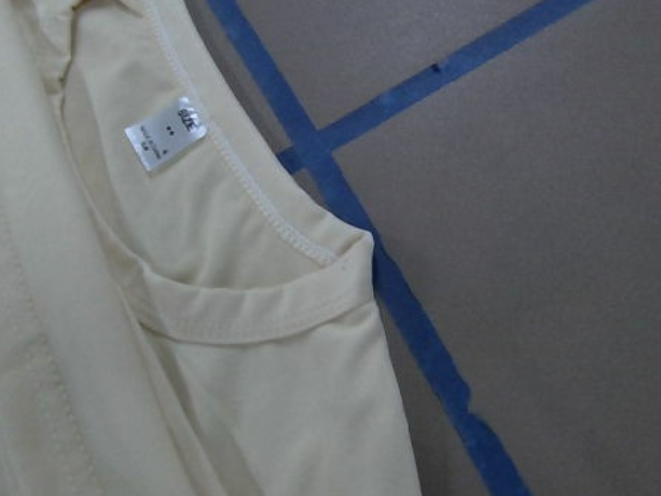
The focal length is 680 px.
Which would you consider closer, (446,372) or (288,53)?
(446,372)

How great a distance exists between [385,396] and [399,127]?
0.09 m

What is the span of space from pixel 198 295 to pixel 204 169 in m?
0.05

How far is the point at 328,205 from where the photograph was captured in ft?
0.76

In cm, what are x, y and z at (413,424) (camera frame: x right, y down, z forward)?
(2.5, 5.2, 20.0)

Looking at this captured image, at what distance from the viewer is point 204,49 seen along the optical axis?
26.1cm

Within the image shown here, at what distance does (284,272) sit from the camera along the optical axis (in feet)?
0.73

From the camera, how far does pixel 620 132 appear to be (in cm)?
21.5

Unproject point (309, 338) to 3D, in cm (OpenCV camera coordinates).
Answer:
(-0.7, 2.8, 21.0)

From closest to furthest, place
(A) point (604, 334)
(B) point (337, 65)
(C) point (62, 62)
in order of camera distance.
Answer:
(A) point (604, 334) < (B) point (337, 65) < (C) point (62, 62)

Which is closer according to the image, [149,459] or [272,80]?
[149,459]

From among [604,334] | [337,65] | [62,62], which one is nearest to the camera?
[604,334]

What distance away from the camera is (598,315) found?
19.8cm

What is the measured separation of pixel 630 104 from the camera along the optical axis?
0.22m

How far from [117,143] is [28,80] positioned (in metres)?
0.04

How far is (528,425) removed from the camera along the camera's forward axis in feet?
0.63

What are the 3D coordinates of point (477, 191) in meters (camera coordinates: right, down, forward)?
(0.048, -0.018, 0.219)

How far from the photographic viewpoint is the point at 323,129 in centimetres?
24.0

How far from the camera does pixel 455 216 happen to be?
21.8 cm

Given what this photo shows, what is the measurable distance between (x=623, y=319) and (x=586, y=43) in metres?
0.10

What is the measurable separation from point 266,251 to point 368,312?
1.69 inches

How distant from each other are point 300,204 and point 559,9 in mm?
113

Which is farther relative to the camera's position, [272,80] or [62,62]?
[62,62]
